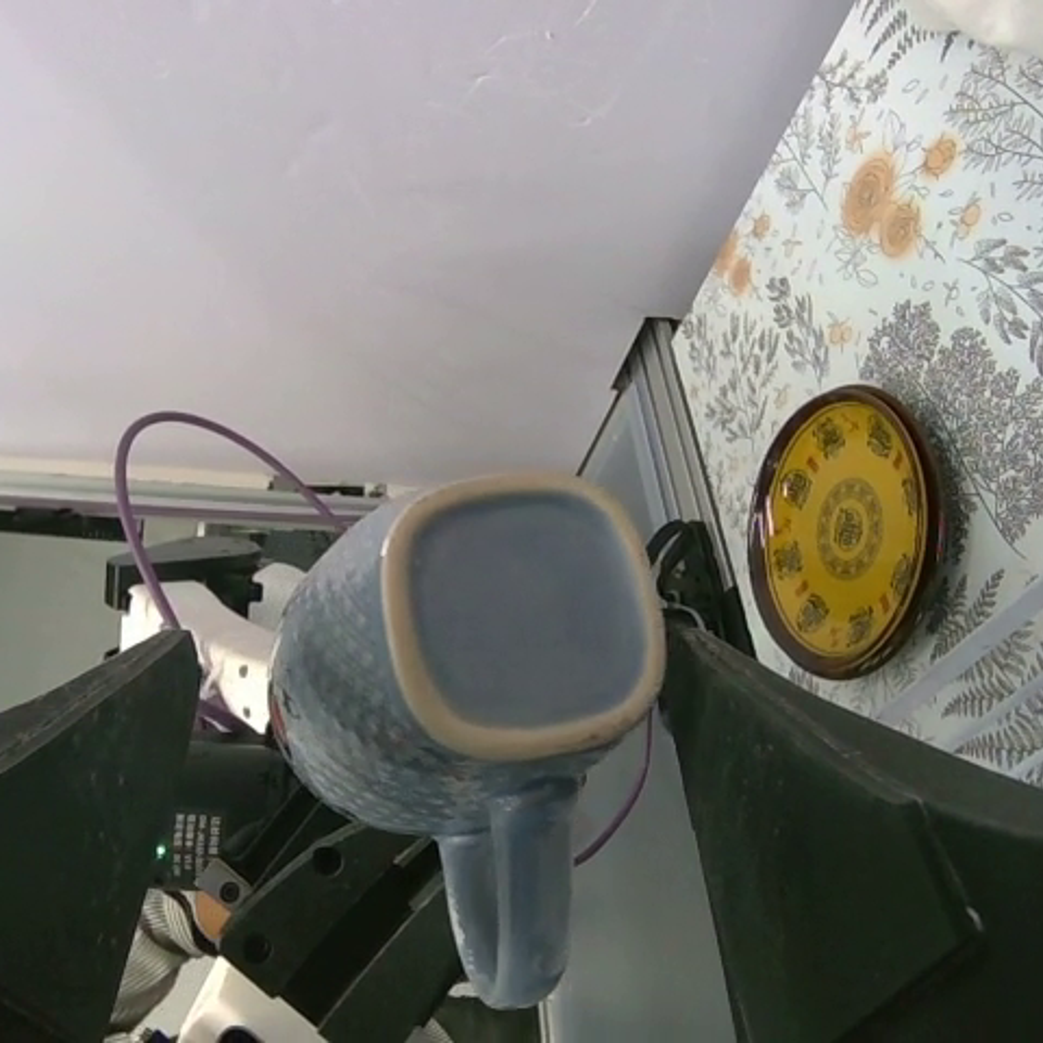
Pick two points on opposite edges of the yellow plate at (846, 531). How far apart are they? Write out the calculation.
Actual size ≈ 15.4 cm
Opposite edges: (846, 387), (846, 679)
Apparent size = 679 − 387 = 292 px
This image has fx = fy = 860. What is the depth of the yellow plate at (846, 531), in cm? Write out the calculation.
Depth = focal length × actual size ÷ apparent size = 860 × 15.4 ÷ 292 = 45.4 cm
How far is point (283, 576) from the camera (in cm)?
60.2
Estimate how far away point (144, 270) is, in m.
0.70
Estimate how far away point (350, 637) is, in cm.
13.8
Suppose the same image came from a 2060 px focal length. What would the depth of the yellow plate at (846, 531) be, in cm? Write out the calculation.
Depth = focal length × actual size ÷ apparent size = 2060 × 15.4 ÷ 292 = 108.6 cm
